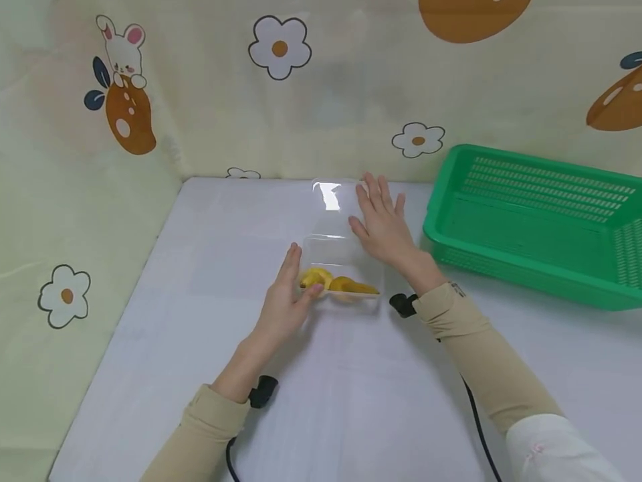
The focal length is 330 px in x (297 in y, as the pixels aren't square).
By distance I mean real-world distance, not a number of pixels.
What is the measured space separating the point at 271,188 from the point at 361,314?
0.356m

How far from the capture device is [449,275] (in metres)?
0.587

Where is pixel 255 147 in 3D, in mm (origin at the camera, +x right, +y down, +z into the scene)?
(-129, -207, 648)

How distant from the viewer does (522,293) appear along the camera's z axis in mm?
545

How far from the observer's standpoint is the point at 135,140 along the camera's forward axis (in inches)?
20.73

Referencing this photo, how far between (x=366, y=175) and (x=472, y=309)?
275 millimetres

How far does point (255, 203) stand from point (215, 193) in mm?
99

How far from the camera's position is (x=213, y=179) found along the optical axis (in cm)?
73.5

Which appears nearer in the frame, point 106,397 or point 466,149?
point 106,397

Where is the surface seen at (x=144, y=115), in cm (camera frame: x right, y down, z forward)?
(-30.3, -24.0, 55.2)

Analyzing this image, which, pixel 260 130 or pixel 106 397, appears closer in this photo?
pixel 106 397

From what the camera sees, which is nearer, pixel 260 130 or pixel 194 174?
pixel 260 130

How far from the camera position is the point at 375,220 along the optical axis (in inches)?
18.64

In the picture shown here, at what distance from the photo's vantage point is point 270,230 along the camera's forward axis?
2.035ft

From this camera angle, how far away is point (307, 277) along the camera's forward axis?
489 millimetres

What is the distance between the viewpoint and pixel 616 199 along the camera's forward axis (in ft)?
1.954

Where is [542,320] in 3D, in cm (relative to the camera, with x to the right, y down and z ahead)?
(33.9, 13.6, 51.8)

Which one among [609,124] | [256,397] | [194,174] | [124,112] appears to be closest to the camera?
[256,397]

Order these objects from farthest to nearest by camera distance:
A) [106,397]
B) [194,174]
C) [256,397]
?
[194,174] → [106,397] → [256,397]

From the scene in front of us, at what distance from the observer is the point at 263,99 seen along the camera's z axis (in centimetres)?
54.5

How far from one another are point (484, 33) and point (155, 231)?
2.044 feet

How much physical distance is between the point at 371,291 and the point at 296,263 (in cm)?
12.8

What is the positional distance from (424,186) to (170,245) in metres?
0.540
